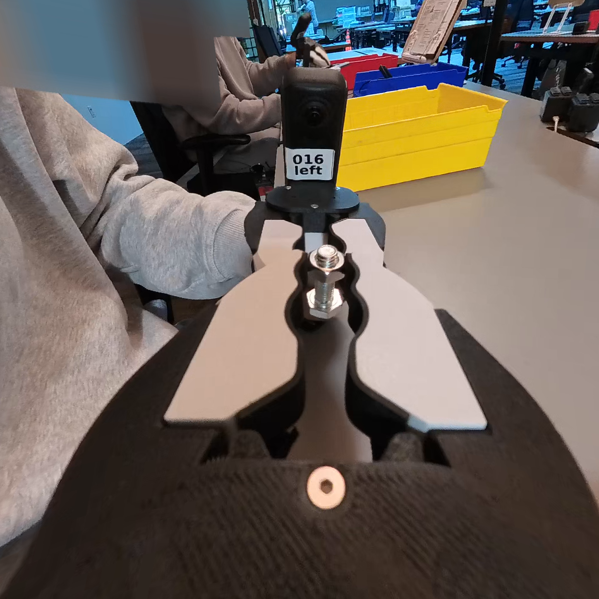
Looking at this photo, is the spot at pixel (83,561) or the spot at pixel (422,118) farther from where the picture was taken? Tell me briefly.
The spot at pixel (422,118).
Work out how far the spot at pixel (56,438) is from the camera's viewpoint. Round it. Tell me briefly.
24 centimeters, roughly.
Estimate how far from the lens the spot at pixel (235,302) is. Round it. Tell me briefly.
Around 10 centimeters.
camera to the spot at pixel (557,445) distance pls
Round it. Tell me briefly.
I'd estimate 6 centimeters.
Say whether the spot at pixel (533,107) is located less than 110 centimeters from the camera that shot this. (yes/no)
yes
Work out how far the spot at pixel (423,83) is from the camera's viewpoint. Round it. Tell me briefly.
Roughly 79 centimeters from the viewpoint.
